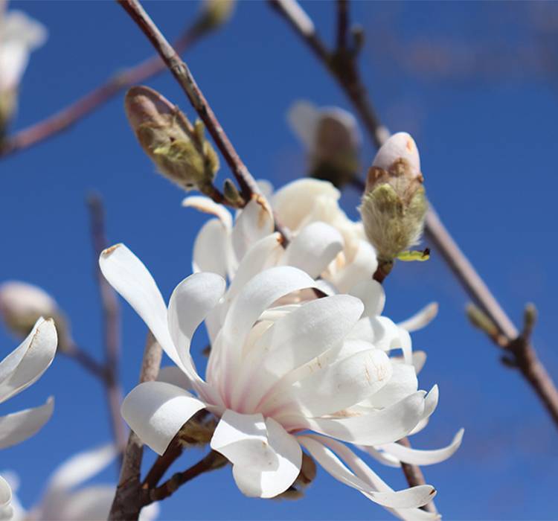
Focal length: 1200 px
Along the camera's viewing axis, the curved white petal located at (368,423) is 26.5 cm out.
The distance of the hairy bud sheath located at (393,198) from the small leaf bud located at (171,139) is about 5.8 cm.
Seen from the camera, the hairy bud sheath located at (393,198) lies at a depth of 29.6 cm.
Relative to the camera, the magnolia blossom located at (305,229) sits at a depth of 30.2 cm.
